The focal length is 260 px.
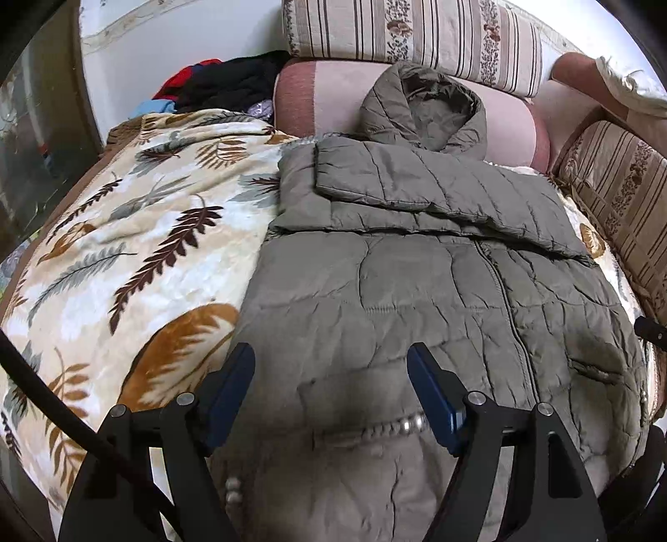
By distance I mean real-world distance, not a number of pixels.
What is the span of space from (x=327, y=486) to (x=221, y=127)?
0.642m

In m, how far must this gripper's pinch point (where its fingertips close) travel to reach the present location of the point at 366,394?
0.060

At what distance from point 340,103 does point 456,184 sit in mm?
381

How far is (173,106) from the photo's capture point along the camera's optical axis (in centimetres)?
55.3

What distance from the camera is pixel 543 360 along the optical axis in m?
0.172

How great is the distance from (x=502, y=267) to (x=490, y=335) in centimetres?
10.5

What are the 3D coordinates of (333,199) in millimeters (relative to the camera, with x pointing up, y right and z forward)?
(84, 2, 265)

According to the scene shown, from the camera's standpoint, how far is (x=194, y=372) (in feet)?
0.620

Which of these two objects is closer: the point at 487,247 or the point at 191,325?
the point at 191,325

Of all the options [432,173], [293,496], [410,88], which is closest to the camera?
[293,496]

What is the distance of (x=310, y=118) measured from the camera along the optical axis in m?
0.513

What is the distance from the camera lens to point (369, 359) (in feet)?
0.593

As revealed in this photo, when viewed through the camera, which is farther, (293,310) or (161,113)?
(161,113)

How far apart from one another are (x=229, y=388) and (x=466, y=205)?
28.3 cm

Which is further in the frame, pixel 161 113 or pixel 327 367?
pixel 161 113

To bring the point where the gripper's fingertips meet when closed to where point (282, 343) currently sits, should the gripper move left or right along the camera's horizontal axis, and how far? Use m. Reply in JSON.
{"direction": "left", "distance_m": 0.037}

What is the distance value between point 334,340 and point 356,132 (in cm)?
51.4

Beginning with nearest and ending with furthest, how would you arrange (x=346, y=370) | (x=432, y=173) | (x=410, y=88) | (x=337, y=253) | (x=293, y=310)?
(x=346, y=370) < (x=293, y=310) < (x=337, y=253) < (x=432, y=173) < (x=410, y=88)

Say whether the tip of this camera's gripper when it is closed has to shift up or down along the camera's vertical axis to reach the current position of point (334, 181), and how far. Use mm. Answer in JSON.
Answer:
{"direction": "up", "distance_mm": 136}

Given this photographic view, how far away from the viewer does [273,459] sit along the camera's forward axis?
133 mm

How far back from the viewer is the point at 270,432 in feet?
0.478

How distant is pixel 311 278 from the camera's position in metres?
0.223

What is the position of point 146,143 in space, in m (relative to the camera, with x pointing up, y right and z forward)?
(0.357, -0.489, 0.476)

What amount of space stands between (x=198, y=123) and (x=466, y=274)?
2.174ft

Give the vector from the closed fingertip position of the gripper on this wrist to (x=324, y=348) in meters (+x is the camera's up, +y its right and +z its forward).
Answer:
(-0.017, -0.005, 0.054)

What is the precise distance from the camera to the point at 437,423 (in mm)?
73

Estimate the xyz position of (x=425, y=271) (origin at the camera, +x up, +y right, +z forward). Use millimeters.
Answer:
(7, 90, 238)
